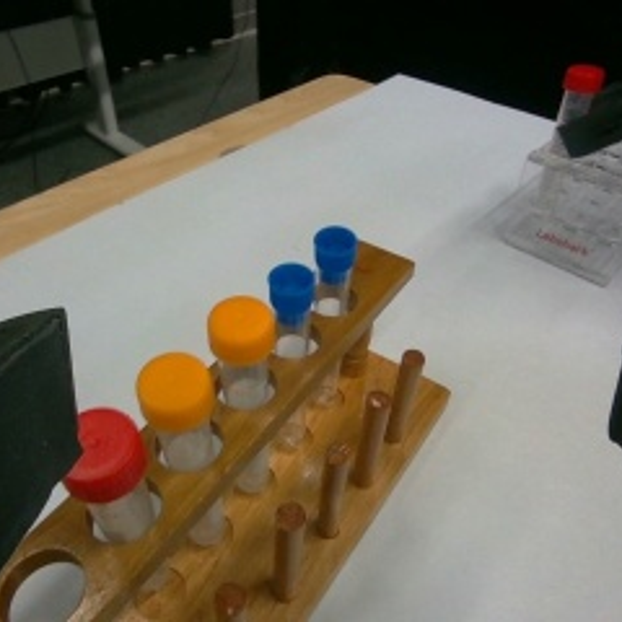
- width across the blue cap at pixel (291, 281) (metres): 0.014
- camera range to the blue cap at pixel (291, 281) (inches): 7.7
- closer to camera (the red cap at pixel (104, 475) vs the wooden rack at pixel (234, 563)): red cap
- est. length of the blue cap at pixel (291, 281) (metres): 0.021
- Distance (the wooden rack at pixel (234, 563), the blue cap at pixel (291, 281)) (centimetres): 11.9
